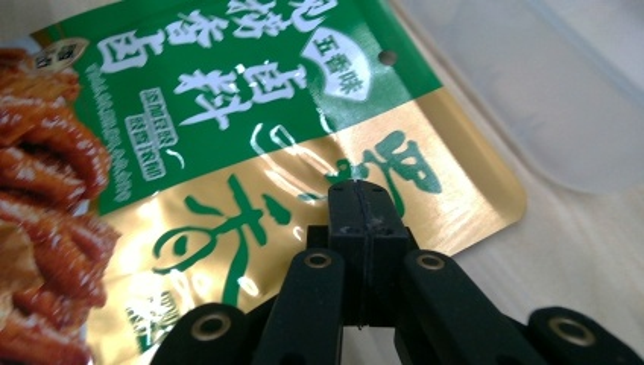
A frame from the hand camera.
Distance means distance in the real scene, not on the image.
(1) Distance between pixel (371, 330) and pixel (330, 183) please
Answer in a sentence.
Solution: It's about 49 mm.
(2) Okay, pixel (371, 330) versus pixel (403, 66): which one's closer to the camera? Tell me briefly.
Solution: Pixel (371, 330).
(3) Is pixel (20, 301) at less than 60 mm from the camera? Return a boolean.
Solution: False
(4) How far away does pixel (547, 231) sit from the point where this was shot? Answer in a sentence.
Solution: Its depth is about 118 mm.
